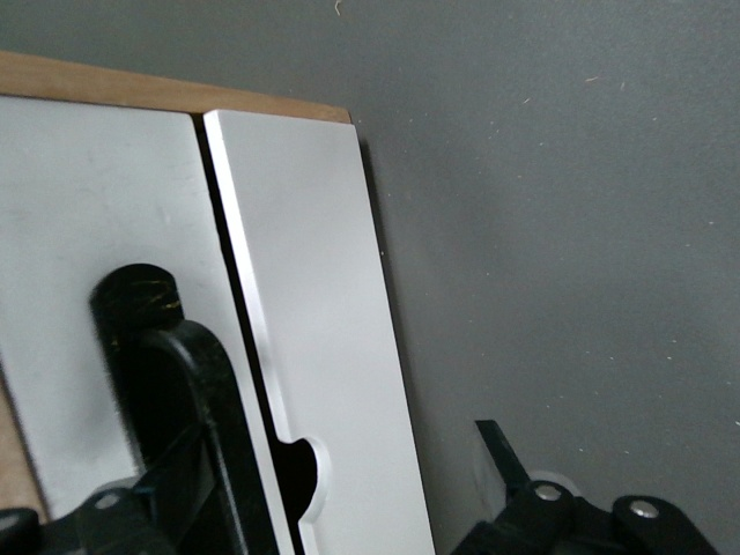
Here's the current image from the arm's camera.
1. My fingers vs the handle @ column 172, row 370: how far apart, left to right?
5.3 centimetres left, approximately.
